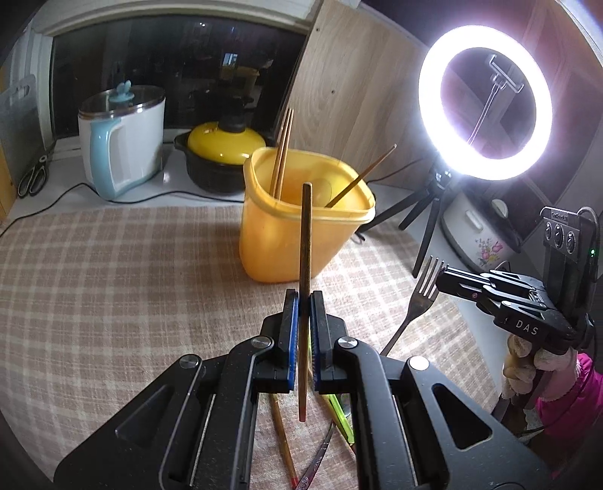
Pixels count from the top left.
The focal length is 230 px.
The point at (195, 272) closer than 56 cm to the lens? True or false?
true
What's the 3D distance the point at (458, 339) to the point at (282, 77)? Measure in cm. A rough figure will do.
I get 67 cm.
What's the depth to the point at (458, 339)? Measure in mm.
Close to 338 mm.
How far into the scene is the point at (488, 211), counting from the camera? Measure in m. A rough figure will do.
Somewhere near 0.47 m.
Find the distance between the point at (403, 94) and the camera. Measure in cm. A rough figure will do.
That's 46 cm.
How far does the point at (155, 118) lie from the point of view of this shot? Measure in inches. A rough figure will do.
Roughly 11 in.
